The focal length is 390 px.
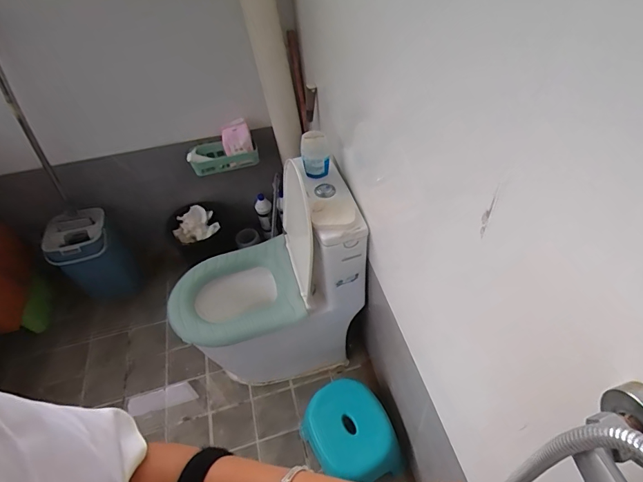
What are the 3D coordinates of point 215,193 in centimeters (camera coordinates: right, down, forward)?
(-47.3, -21.7, 182.6)

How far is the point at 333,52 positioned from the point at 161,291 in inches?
49.55

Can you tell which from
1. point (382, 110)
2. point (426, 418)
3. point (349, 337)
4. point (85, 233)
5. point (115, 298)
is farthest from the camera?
point (115, 298)

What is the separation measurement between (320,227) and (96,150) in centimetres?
169.5

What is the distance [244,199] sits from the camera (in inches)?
74.24

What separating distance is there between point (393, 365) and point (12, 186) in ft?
4.873

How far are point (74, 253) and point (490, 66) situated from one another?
60.61 inches

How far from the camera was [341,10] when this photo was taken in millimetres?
1253

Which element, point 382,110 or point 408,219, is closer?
point 408,219

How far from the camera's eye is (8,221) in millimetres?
1589

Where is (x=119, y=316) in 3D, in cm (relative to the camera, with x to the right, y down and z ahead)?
(-85.7, 32.4, 177.9)

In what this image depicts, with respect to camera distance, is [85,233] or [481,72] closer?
[481,72]

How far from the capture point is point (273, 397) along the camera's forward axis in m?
1.475

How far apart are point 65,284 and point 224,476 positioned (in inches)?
66.72

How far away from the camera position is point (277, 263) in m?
1.471

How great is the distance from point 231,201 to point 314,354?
825 mm

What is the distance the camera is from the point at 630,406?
0.274 m

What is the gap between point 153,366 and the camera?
1.605 metres

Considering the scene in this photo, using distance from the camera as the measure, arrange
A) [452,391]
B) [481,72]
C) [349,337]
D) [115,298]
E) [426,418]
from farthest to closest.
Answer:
[115,298] → [349,337] → [481,72] → [426,418] → [452,391]

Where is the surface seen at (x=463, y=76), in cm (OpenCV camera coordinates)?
(41.9, -48.6, 112.5)

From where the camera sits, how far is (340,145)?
1.261 metres

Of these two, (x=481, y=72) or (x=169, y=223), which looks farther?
(x=169, y=223)

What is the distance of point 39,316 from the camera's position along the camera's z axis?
1674mm
